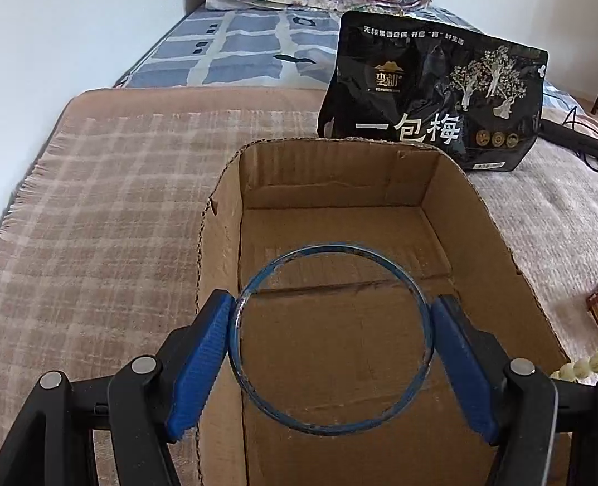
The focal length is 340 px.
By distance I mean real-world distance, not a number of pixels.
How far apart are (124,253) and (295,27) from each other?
0.699 meters

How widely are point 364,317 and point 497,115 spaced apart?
0.249 meters

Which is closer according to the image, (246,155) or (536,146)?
(246,155)

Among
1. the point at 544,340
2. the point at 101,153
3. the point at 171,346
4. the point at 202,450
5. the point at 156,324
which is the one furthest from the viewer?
the point at 101,153

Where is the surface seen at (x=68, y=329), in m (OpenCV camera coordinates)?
(-0.163, 0.064, 0.197)

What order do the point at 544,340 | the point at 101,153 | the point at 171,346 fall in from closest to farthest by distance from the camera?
the point at 171,346 → the point at 544,340 → the point at 101,153

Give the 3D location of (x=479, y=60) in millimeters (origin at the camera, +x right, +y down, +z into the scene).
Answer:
(164, -166, 252)

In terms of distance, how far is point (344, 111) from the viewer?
0.271 meters

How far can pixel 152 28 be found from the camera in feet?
2.020

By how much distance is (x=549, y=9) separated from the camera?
1115 millimetres

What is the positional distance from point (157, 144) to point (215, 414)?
293mm

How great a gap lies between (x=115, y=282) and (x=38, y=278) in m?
0.078

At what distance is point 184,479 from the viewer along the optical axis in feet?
0.490

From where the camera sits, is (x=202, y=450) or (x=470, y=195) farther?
(x=470, y=195)

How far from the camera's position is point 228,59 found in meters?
0.544

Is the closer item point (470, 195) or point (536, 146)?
point (470, 195)

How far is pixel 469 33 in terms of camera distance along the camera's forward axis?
0.774 feet

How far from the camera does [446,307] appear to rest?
10.4cm

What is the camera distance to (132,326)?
206mm

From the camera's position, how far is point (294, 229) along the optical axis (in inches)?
10.36

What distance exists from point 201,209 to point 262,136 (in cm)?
12.1

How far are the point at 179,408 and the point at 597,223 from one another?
43.8 cm

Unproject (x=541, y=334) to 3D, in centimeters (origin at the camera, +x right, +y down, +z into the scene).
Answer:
(13.0, 5.4, 14.9)
